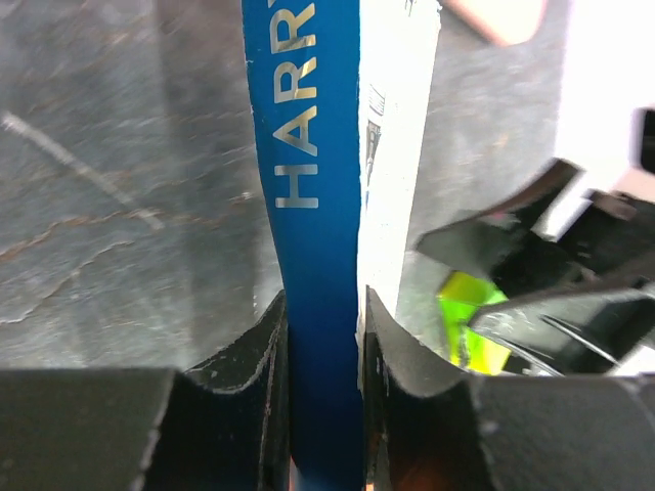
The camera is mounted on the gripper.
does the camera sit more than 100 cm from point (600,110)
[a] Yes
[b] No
[b] No
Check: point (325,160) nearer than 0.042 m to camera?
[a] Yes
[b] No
[b] No
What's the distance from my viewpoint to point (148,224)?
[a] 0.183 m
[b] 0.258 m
[a] 0.183 m
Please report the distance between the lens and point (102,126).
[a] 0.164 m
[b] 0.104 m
[a] 0.164 m
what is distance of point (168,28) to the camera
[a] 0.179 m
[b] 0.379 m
[a] 0.179 m
